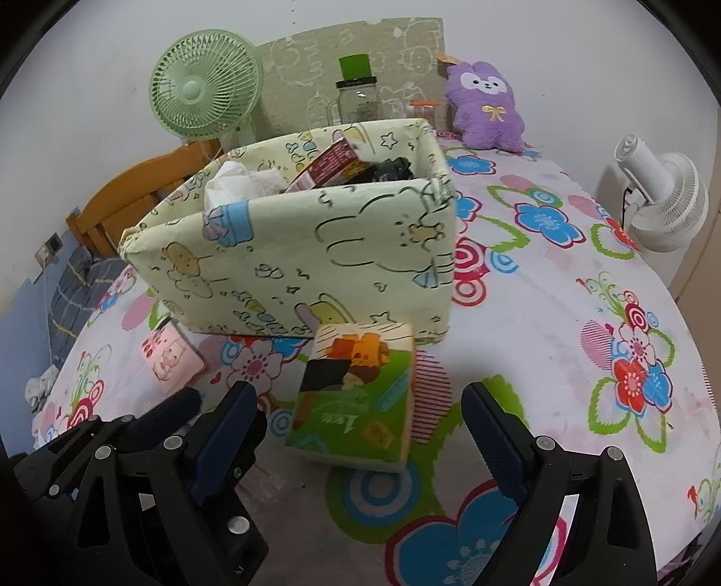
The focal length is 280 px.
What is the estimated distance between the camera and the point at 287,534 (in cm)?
9.8

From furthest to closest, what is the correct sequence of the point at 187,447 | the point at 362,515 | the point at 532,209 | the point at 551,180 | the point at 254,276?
the point at 551,180, the point at 532,209, the point at 254,276, the point at 362,515, the point at 187,447

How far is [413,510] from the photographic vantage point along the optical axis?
0.10 m

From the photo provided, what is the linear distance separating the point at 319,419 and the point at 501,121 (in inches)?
20.01

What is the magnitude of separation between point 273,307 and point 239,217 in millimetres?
59

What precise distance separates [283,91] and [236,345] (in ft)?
1.91

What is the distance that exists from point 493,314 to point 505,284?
1.26 inches

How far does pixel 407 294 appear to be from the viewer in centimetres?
13.0

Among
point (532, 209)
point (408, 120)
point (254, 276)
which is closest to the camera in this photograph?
point (254, 276)

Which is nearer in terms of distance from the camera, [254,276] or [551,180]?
[254,276]

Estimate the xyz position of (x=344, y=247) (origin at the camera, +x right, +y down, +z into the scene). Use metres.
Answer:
(-0.006, -0.026, 0.114)

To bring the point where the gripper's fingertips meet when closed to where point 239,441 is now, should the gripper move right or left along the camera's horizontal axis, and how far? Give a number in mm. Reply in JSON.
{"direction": "left", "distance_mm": 47}

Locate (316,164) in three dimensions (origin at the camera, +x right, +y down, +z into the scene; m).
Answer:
(-0.030, -0.102, 0.176)

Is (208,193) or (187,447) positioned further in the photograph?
(208,193)

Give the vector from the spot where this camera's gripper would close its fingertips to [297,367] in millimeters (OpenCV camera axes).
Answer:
(-38, -1, 34)

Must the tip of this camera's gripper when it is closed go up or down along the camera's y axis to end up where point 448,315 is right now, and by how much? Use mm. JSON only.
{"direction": "up", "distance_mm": 33}

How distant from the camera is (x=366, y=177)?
0.632 ft

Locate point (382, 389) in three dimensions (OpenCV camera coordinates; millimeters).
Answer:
(11, 35, 119)

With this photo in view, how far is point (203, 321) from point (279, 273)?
0.276ft

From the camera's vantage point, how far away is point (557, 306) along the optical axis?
0.16 m

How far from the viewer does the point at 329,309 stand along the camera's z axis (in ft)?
0.48

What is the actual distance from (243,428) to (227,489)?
0.091ft

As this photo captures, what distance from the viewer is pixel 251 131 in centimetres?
43.9

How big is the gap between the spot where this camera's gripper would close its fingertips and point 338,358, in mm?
17

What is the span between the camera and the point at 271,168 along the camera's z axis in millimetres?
229

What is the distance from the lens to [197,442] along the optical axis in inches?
2.71

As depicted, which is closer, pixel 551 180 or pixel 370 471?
pixel 370 471
